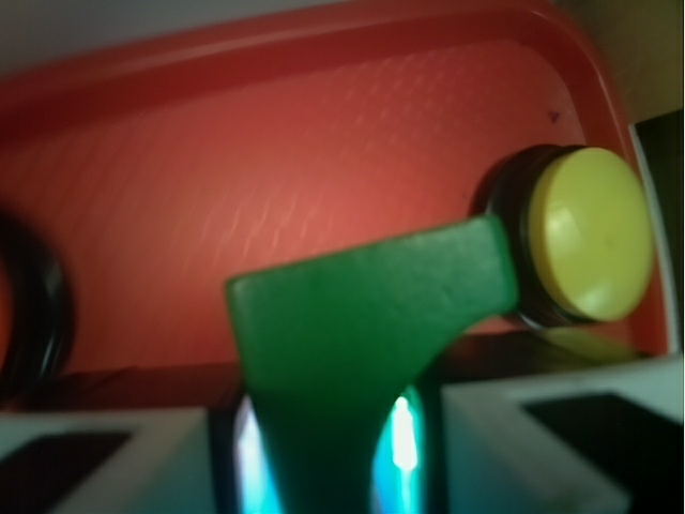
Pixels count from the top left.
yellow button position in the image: (589, 235)
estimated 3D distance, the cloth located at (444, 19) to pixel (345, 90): no cloth visible
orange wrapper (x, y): can't see any orange wrapper
